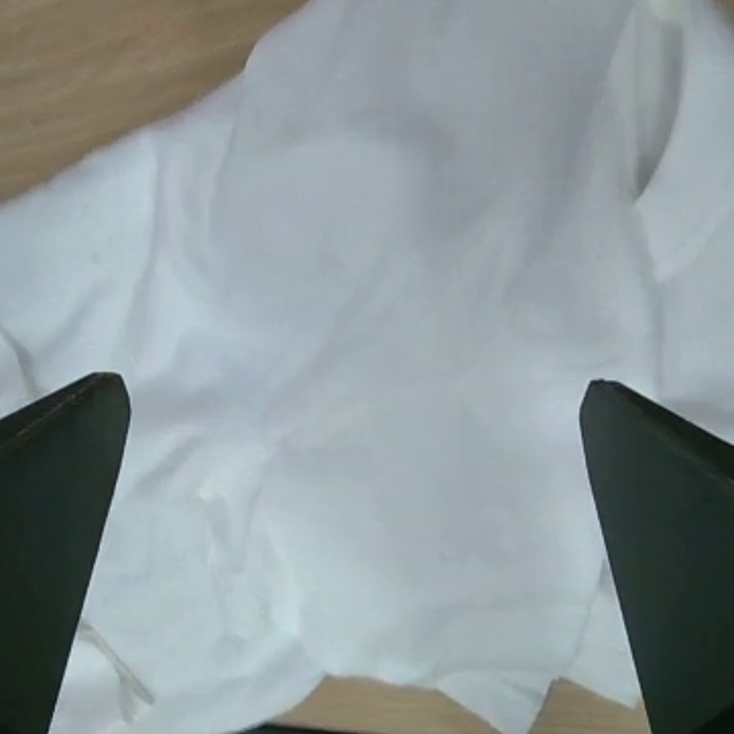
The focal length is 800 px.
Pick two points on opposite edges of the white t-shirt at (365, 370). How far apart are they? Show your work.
Actual span ≈ 30.1 cm
Edge pixels: (187, 110), (579, 680)
Span in pixels = √((579 - 187)² + (680 - 110)²) = 692 px
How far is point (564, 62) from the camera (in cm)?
28.5
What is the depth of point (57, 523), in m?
0.117
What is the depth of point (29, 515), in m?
0.107
